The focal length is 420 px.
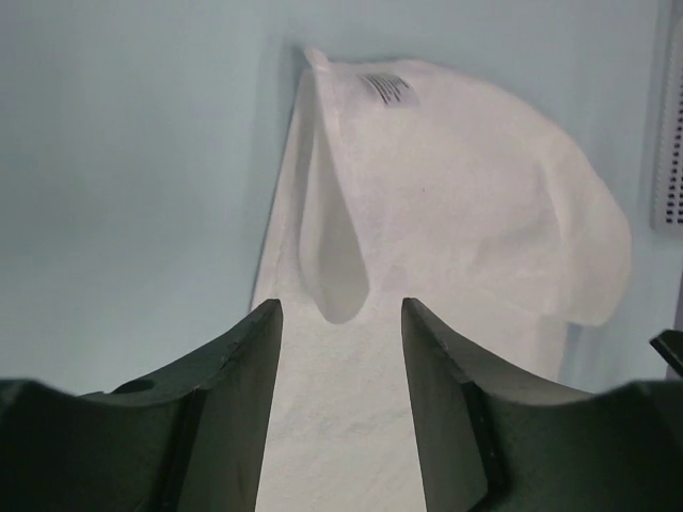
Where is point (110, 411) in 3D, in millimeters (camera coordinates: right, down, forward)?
(-25, 16, 44)

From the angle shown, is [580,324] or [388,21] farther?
[580,324]

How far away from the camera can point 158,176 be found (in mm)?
186

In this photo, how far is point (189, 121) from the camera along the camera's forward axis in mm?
191

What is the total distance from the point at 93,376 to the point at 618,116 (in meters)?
0.54

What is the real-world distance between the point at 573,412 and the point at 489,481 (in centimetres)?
3.0

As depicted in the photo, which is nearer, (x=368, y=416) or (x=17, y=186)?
(x=17, y=186)

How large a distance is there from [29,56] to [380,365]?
237 millimetres

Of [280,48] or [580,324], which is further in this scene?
[580,324]

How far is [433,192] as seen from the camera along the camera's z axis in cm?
28.4

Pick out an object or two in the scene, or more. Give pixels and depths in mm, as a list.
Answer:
- small label (387,89): 240 mm

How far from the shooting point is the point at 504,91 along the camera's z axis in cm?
30.6

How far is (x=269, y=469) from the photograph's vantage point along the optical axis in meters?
0.24

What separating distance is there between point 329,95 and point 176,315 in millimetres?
133

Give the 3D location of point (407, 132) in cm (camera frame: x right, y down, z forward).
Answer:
(3.8, -7.9, 25.8)

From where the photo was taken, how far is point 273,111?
21.5 cm

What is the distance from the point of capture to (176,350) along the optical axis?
0.20 metres

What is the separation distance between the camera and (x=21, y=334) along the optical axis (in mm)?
162
